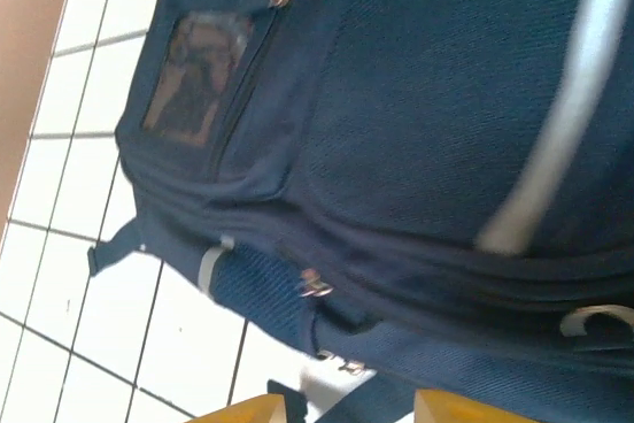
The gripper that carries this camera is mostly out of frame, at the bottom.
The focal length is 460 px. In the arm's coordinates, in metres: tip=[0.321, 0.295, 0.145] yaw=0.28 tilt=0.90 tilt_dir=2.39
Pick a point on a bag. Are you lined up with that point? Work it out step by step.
Bag: at (432, 172)
Going straight down, the gripper lands at: (509, 394)
Offset right in the picture ≈ 0.006 m (measured in the arm's xy plane; from this camera angle, the point appears left of the landing spot)
Offset up in the picture ≈ 0.070 m
Picture right, in the arm's axes = (cos(yaw), sin(yaw)) = (cos(0.28), sin(0.28)) = (0.961, 0.276)
Picture up, in the arm's axes = (-sin(yaw), cos(yaw)) = (-0.276, 0.961)
Move = offset right × picture right + offset up × picture up = 0.006 × (0.961, 0.276) + 0.070 × (-0.276, 0.961) = (-0.014, 0.069) m
Target = tip + move = (0.321, 0.295) + (-0.014, 0.069) = (0.307, 0.364) m
Distance to move = √((-0.014)² + 0.069²) = 0.070 m
Lined up (within 0.02 m)? 0.070 ≥ 0.02, so no
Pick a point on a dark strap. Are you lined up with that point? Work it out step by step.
Dark strap: at (380, 402)
Going straight down, the gripper lands at: (509, 394)
Offset right in the picture ≈ -0.059 m
Offset up in the picture ≈ -0.004 m
Picture right, in the arm's axes = (cos(yaw), sin(yaw)) = (cos(0.28), sin(0.28)) = (0.961, 0.276)
Picture up, in the arm's axes = (-sin(yaw), cos(yaw)) = (-0.276, 0.961)
Move = offset right × picture right + offset up × picture up = -0.059 × (0.961, 0.276) + (-0.004) × (-0.276, 0.961) = (-0.056, -0.020) m
Target = tip + move = (0.321, 0.295) + (-0.056, -0.020) = (0.265, 0.275) m
Distance to move = √((-0.056)² + (-0.020)²) = 0.059 m
Lined up (within 0.02 m)? 0.059 ≥ 0.02, so no
